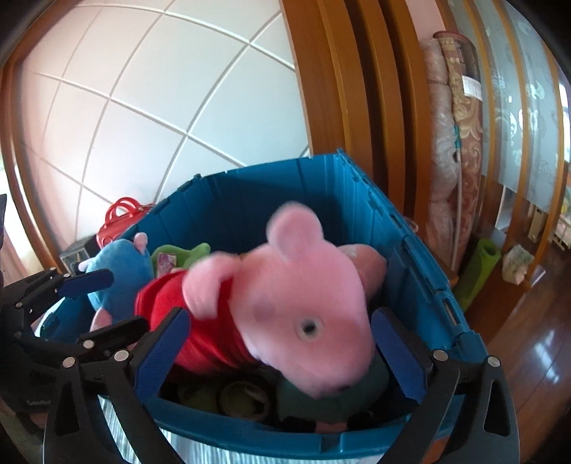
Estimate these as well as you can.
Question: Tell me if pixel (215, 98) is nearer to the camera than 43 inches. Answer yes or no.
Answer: yes

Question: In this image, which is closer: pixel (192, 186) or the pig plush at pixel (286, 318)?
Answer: the pig plush at pixel (286, 318)

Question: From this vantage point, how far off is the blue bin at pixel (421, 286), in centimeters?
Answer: around 12.7 centimeters

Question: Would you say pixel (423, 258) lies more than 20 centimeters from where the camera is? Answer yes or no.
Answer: no

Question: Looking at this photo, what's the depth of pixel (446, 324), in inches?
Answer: around 3.6 inches

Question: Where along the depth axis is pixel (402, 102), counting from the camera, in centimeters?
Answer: around 57.4 centimeters

